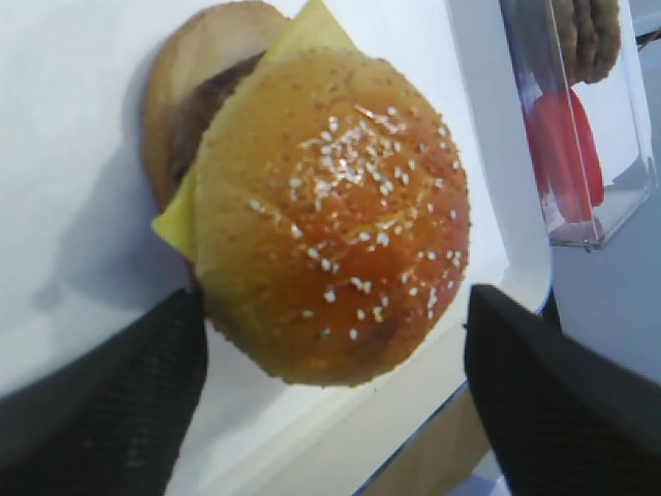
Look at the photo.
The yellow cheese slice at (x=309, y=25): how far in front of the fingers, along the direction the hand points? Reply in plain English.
Along the tool axis, the yellow cheese slice at (x=309, y=25) sits beyond the tool tip by 60 millimetres.
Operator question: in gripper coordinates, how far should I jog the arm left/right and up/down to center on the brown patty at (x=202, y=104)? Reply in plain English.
To line the gripper up with the brown patty at (x=202, y=104) in its own frame, it should move 34 millimetres to the left and 51 millimetres up.
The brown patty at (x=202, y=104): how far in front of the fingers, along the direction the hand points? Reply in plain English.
Along the tool axis, the brown patty at (x=202, y=104) sits beyond the tool tip by 31 millimetres.
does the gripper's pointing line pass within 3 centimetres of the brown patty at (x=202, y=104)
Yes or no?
No.
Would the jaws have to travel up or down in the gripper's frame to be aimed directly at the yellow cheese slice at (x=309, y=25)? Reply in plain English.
To aim directly at the yellow cheese slice at (x=309, y=25), the end effector must shift, in its own frame, up.
